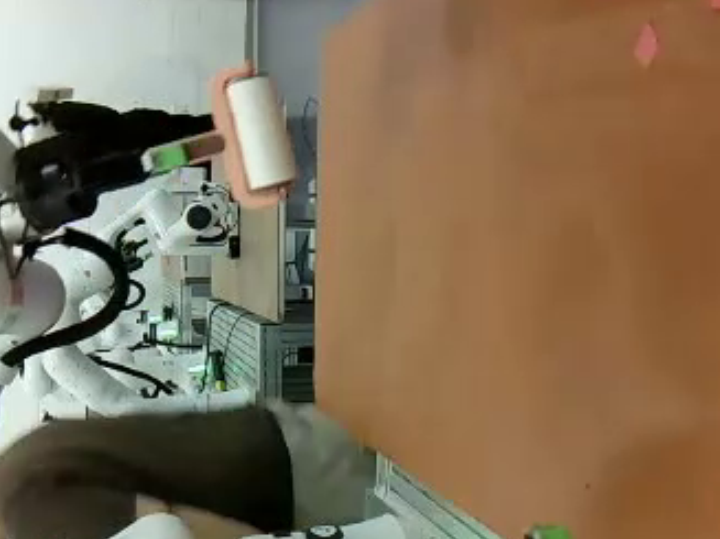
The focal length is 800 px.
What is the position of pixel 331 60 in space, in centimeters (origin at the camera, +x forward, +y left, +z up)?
(120.4, 4.1, 32.3)

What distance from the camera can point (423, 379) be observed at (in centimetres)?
87.2

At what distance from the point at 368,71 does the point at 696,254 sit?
2.165ft

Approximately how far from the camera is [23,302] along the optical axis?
809 mm

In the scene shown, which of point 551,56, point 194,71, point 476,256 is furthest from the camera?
point 194,71

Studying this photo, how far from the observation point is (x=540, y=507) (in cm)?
63.6

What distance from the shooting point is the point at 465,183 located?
2.583 ft

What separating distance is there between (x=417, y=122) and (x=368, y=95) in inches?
6.88

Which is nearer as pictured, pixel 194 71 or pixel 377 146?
pixel 377 146

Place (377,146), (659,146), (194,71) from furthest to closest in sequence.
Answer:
1. (194,71)
2. (377,146)
3. (659,146)

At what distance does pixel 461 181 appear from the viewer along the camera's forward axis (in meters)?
0.794

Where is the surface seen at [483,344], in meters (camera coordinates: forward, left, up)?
(0.746, -0.117, -0.070)

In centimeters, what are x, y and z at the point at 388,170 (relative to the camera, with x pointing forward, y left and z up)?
(97.9, -3.6, 12.2)

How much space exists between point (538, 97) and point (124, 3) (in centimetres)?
321.6

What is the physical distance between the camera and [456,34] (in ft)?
2.613

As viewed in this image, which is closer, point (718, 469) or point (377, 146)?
point (718, 469)

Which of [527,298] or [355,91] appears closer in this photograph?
[527,298]

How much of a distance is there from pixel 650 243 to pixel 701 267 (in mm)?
53

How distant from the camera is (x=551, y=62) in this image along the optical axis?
635mm

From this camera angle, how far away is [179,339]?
2502mm

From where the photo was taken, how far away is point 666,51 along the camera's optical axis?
0.498m

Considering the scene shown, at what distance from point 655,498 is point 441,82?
0.499 metres

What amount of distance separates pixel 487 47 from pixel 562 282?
25.4 cm
